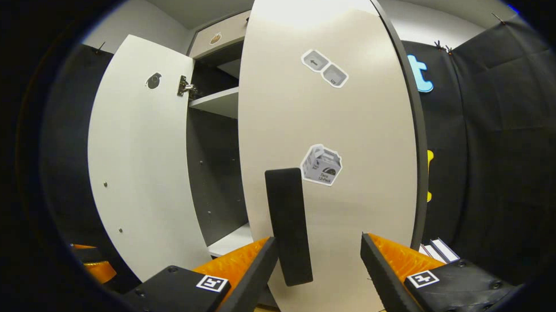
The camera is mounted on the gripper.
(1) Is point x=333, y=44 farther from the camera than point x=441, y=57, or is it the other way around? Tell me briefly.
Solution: Point x=441, y=57 is the more distant one.
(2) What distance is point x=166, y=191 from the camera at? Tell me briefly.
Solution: Somewhere near 34.8 cm.
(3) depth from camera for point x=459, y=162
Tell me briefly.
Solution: The depth is 62.0 cm.
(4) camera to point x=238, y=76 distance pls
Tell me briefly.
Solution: 63.4 cm, roughly.
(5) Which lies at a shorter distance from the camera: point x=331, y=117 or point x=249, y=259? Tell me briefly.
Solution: Point x=249, y=259 sits closer.
